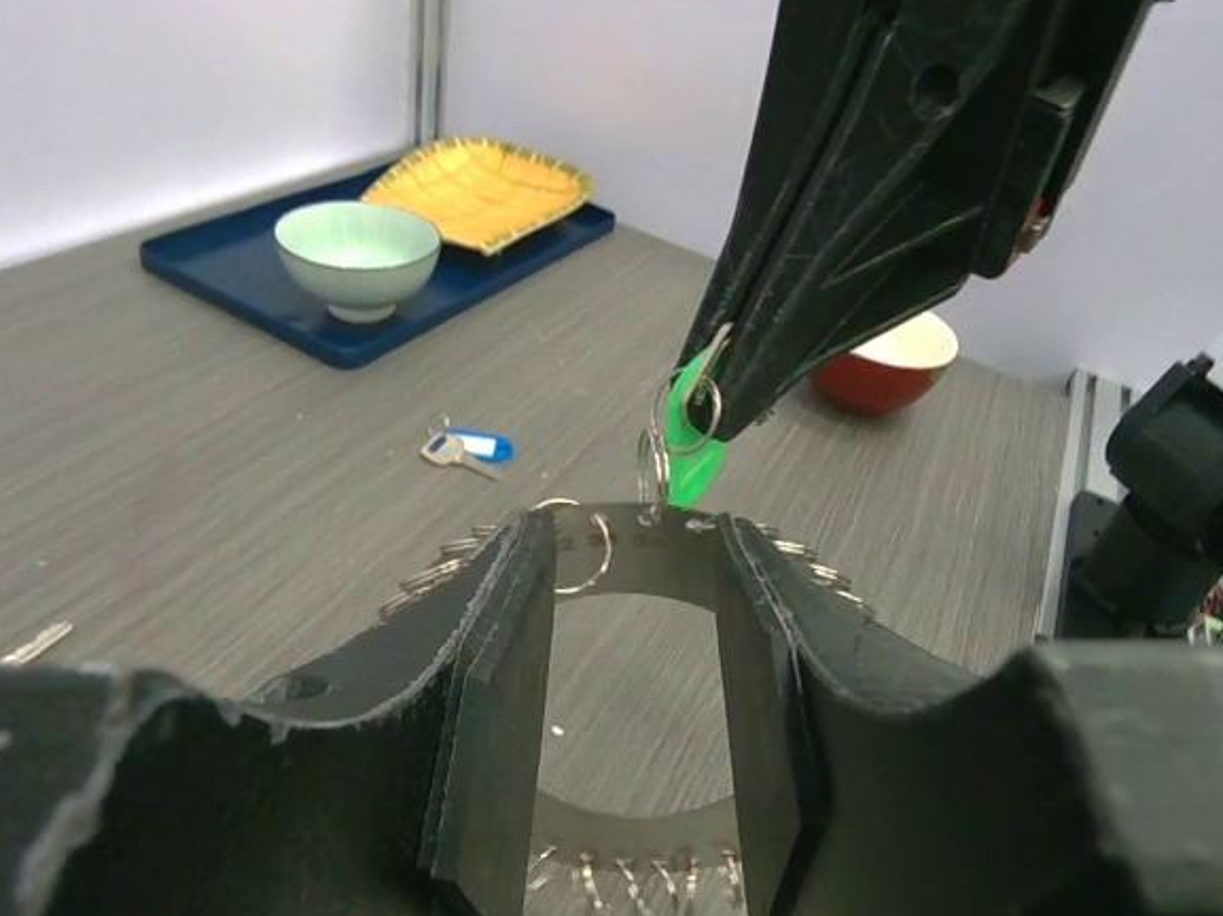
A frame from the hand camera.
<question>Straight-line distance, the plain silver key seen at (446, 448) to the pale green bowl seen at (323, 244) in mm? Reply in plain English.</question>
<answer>The direct distance between the plain silver key seen at (446, 448) and the pale green bowl seen at (323, 244) works out to 202 mm.</answer>
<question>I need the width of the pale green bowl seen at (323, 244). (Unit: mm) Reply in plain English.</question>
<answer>The breadth of the pale green bowl seen at (323, 244) is about 97 mm.</answer>
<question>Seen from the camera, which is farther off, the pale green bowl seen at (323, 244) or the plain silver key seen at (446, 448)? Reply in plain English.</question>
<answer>Seen from the camera, of the pale green bowl seen at (323, 244) and the plain silver key seen at (446, 448) the further one is the pale green bowl.</answer>
